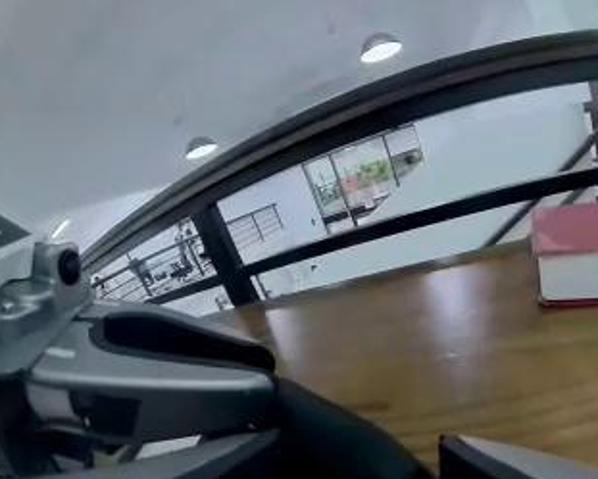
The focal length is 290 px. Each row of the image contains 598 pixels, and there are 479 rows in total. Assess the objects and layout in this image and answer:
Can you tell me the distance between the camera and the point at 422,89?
39.4 centimetres

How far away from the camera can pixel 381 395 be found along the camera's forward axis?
191 millimetres

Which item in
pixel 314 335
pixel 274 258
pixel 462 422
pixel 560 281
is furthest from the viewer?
pixel 274 258

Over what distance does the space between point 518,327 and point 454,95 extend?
0.356 metres

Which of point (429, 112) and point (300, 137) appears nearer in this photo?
point (429, 112)

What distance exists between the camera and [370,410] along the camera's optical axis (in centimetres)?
18.1

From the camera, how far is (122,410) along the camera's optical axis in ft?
0.287

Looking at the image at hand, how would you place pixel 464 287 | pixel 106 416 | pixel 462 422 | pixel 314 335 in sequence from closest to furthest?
pixel 106 416
pixel 462 422
pixel 464 287
pixel 314 335

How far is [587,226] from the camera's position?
0.646 feet

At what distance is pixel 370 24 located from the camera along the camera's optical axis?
3633 mm

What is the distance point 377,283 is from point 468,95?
1.044 ft

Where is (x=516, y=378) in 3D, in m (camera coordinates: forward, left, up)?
(0.144, -0.143, -0.089)

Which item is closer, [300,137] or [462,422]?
[462,422]

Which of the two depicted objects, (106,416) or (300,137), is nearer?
(106,416)

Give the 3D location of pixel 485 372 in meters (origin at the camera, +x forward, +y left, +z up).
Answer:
(0.163, -0.131, -0.092)

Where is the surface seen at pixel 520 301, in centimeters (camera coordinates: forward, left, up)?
(21.9, -20.6, -5.2)

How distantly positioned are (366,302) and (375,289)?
0.126 ft

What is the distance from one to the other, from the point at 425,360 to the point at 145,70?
4.300m

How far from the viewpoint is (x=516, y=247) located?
0.326m

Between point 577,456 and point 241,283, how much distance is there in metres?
0.646

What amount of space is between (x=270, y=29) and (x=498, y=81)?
4070mm

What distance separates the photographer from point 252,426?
0.107m

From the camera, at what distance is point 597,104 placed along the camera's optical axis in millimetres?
1146
